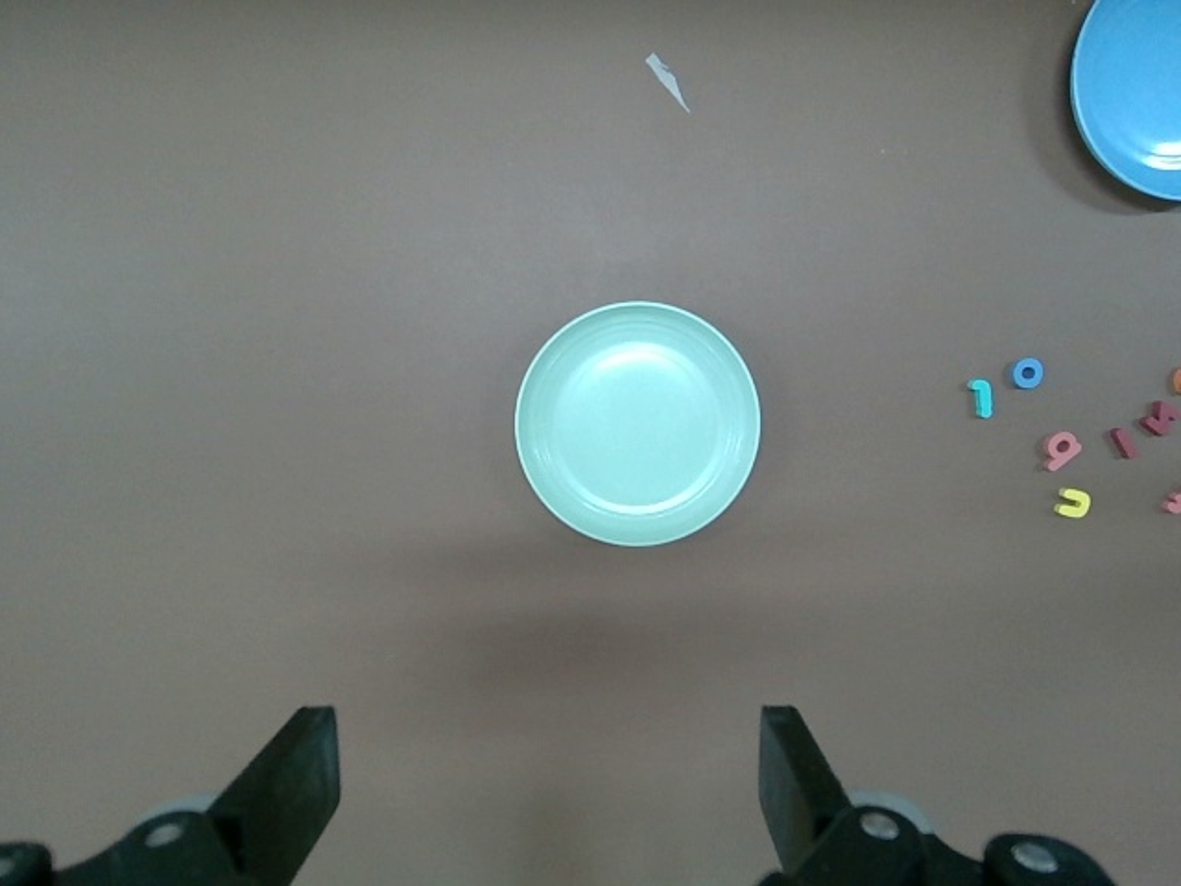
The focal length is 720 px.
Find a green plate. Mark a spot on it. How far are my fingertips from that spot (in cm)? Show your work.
Where the fingertips would meet: at (551, 721), depth ≈ 16.4 cm
Green plate: at (637, 405), depth ≈ 59.3 cm
Ahead = object depth - fingertip depth = 59.3 - 16.4 = 42.9 cm
Right of the fingertips ≈ 4.4 cm
Down from the fingertips ≈ -10.0 cm
Distance = √(ahead² + right² + down²) = √(42.9² + 4.4² + (-10.0)²) = 44.3 cm
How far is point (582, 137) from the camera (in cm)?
57.5
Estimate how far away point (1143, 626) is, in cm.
62.2
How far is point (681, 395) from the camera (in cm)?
59.2
